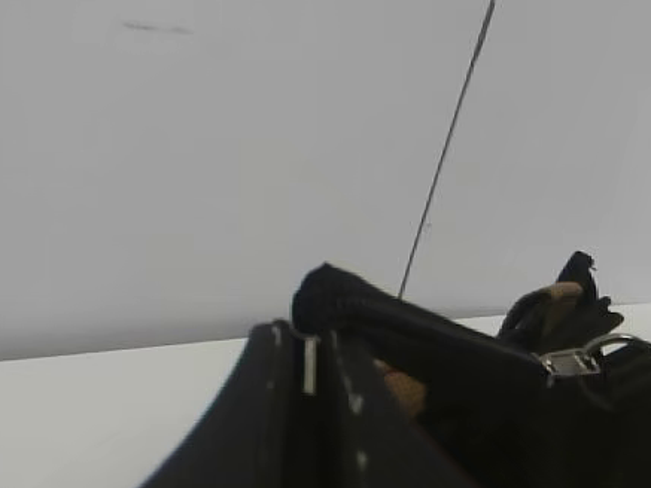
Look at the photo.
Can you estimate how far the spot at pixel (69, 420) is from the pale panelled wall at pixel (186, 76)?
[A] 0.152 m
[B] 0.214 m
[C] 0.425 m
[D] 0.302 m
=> B
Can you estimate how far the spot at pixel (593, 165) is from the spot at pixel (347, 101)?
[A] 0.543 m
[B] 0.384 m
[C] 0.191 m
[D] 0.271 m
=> D
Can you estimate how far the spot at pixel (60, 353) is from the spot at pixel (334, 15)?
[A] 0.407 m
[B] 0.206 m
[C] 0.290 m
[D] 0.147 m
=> C
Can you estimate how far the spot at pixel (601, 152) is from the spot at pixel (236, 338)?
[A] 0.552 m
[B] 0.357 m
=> B
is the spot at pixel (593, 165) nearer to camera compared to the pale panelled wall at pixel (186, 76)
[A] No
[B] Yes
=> A
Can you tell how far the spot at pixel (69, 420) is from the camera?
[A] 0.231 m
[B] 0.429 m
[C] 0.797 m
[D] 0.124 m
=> B
